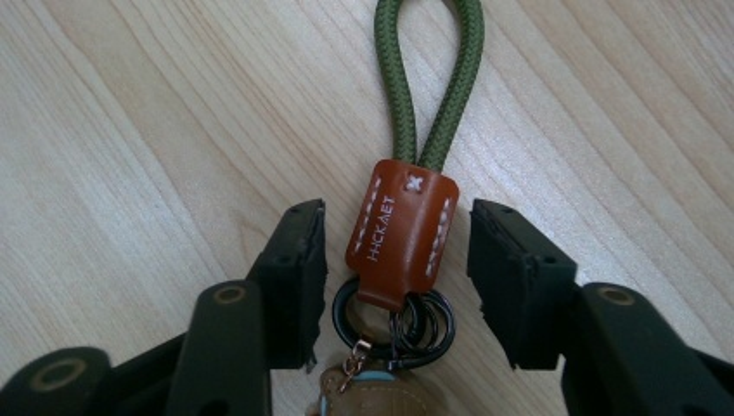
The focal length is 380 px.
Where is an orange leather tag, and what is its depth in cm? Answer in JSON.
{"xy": [409, 205], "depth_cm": 10.2}
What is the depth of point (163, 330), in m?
0.122
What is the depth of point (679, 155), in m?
0.112
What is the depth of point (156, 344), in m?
0.122
